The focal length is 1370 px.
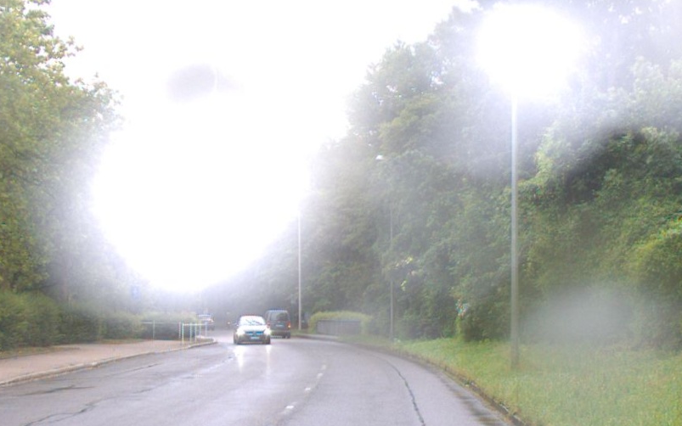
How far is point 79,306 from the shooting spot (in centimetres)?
6780

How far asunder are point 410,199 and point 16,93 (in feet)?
90.8

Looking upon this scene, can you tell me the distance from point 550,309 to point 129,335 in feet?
114

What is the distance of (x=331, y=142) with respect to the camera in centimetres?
7514

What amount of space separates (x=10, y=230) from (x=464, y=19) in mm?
20250

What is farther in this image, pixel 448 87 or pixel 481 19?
pixel 448 87

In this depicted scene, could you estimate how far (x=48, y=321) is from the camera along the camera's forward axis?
2264 inches

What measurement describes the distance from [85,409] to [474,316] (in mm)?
30022

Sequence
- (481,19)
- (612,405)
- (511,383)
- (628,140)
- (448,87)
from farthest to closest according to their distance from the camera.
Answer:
(448,87)
(481,19)
(628,140)
(511,383)
(612,405)

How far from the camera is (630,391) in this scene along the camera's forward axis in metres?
19.2

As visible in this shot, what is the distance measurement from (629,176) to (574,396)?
21.2m

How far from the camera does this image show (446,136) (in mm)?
63484

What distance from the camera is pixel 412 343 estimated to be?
57.5 meters

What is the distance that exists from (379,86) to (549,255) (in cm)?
3081

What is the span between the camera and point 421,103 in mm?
62590

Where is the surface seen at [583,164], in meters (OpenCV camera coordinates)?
(7.30, -1.40, 40.96)

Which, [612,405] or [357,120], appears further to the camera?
[357,120]

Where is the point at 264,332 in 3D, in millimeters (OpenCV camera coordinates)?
(-4074, 6084, 73665)

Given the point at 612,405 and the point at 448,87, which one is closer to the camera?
the point at 612,405

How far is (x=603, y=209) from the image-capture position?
39970 millimetres

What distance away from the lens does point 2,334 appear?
5080 centimetres

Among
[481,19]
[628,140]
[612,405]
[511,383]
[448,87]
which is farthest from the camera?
[448,87]

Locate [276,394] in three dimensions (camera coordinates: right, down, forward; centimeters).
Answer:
(-125, 335, 2658)
